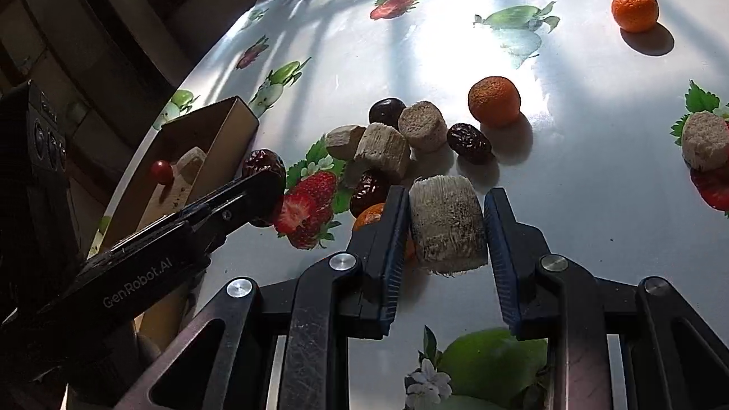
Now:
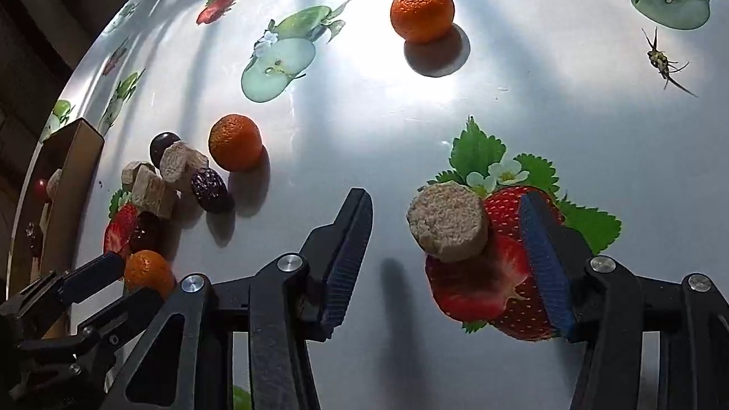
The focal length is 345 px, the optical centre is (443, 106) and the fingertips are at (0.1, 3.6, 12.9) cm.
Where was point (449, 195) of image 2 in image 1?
[707, 119]
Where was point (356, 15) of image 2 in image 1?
[566, 13]
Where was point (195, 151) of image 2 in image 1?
[440, 112]
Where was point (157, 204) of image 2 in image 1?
[398, 159]
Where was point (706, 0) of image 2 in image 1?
out of view
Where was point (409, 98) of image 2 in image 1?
[641, 70]
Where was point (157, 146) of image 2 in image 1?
[384, 110]
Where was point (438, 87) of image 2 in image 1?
[660, 62]
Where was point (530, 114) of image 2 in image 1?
[727, 79]
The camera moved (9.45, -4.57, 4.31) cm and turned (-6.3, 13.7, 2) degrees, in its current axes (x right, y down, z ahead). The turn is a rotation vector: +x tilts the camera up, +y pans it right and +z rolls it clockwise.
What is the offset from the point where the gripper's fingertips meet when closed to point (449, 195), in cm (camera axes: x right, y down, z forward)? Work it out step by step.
Same point in image 1: (707, 119)
Lens distortion: too large to triangulate
Depth by eye: about 12.0 cm
Right of the camera = (x - centre x) * depth / focal length = (449 - 443) * 12.0 / 345 = 0.2 cm
Down from the camera = (y - centre y) * depth / focal length = (195 - 106) * 12.0 / 345 = 3.1 cm
Offset = (right, down, depth) - fingertips = (0.2, 3.1, 12.0) - (0.1, 3.6, 12.9) = (0.1, -0.5, -0.9) cm
Between the fingers? yes
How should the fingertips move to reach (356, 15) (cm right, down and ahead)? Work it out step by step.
Same point in image 1: (566, 13)
Lens distortion: too large to triangulate
Depth by eye: about 22.8 cm
Right of the camera: about -6.0 cm
Down from the camera: about -6.3 cm
Offset = (right, down, depth) - fingertips = (-6.0, -6.3, 22.8) - (0.1, 3.6, 12.9) = (-6.1, -9.9, 9.9) cm
Between the fingers? no
